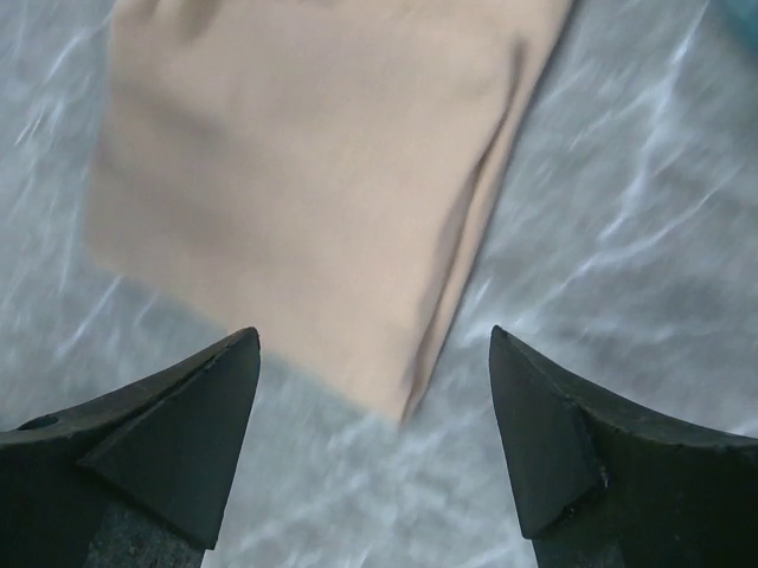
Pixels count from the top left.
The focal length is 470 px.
The side-to-side move that centers the gripper on the tan cloth seen at (x=301, y=156) is 47 millimeters to the left.
The axial distance from the jaws to the tan cloth seen at (x=301, y=156) is 149 millimeters.
